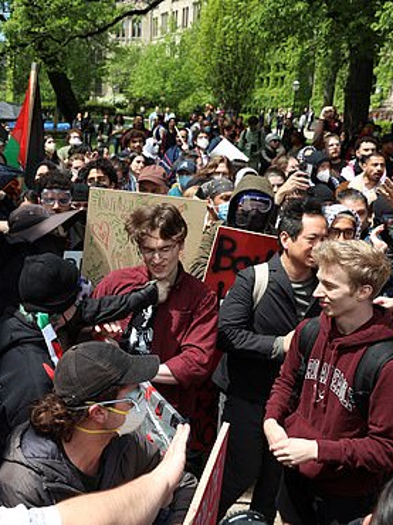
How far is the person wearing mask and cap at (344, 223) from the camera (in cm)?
391.6
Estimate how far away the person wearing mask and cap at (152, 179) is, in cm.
626.2
